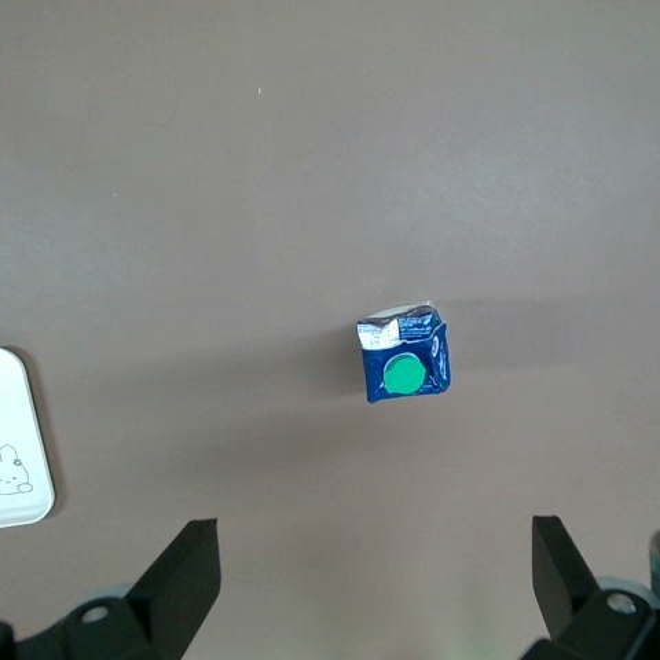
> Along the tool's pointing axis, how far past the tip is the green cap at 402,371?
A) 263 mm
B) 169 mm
A
